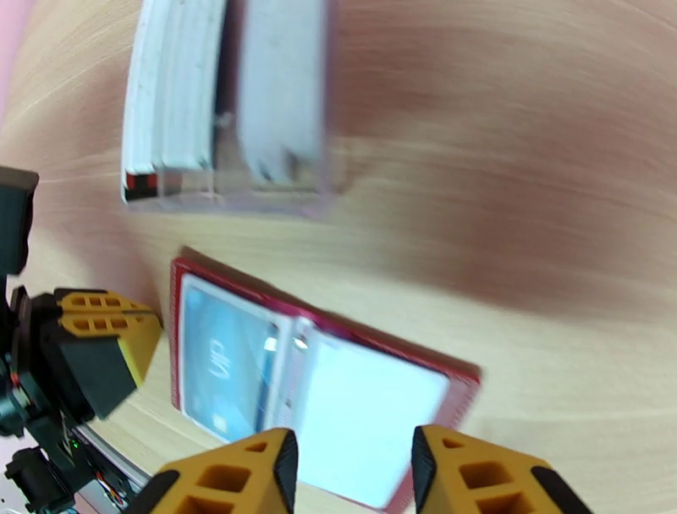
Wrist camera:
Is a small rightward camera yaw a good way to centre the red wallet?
yes
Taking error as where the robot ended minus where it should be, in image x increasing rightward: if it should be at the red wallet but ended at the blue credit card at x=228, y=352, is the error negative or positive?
negative
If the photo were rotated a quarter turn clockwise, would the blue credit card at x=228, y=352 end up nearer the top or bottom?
top
